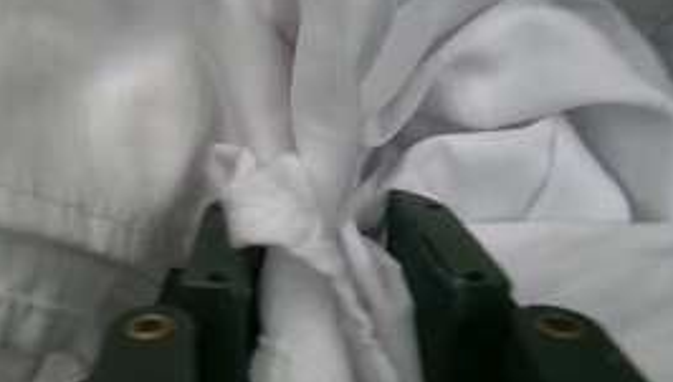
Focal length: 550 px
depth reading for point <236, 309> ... 0.074 m.
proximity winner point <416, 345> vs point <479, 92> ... Point <416, 345>.
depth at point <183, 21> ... 0.096 m.
